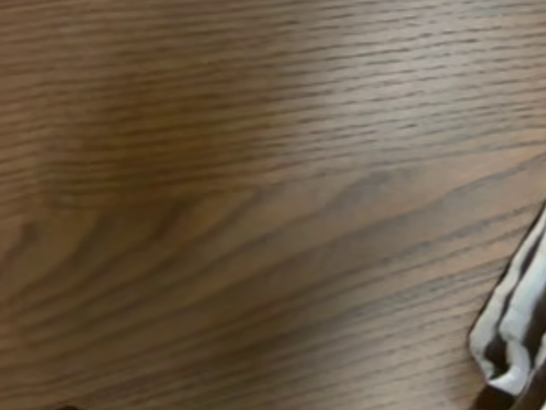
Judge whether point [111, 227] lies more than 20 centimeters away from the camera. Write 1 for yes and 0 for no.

1

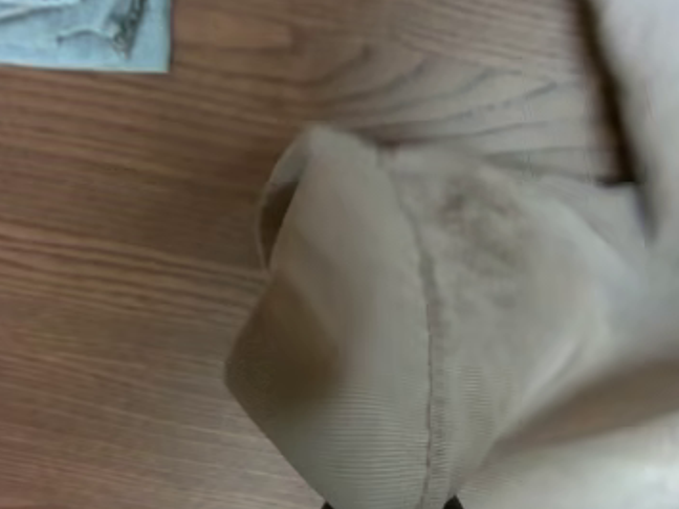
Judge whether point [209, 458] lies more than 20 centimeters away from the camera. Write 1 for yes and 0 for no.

1

